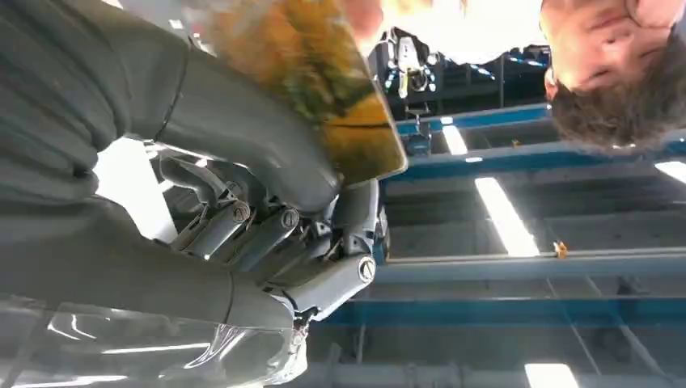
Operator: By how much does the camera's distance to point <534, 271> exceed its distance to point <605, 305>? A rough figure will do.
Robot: 0.3 m.
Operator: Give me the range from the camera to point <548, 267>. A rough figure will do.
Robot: 2.0 m.
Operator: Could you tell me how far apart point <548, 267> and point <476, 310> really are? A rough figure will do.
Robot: 0.5 m.
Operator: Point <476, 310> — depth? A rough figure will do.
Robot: 2.0 m.
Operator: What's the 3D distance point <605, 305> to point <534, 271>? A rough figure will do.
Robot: 0.4 m.
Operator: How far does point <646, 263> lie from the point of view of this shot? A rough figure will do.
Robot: 1.9 m.
